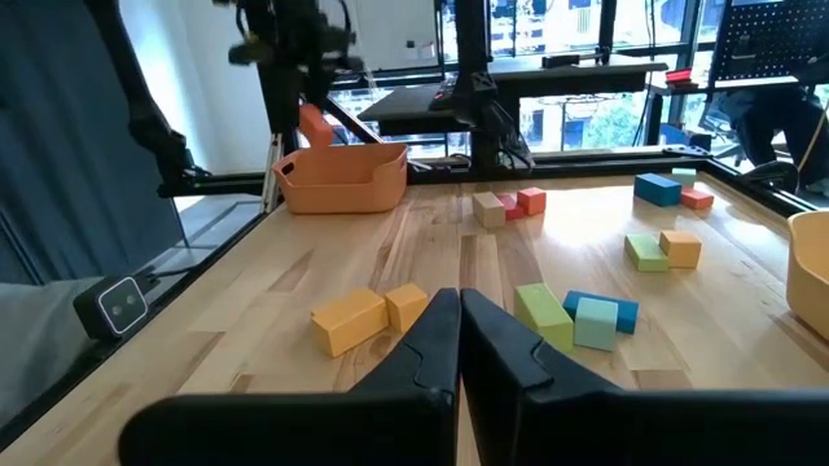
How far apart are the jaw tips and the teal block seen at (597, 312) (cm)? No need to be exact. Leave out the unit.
26

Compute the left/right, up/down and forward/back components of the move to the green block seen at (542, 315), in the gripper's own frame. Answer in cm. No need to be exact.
8 to the right; 12 down; 19 forward

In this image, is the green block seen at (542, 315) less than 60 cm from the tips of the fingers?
Yep

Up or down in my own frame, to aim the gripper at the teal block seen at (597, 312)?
down

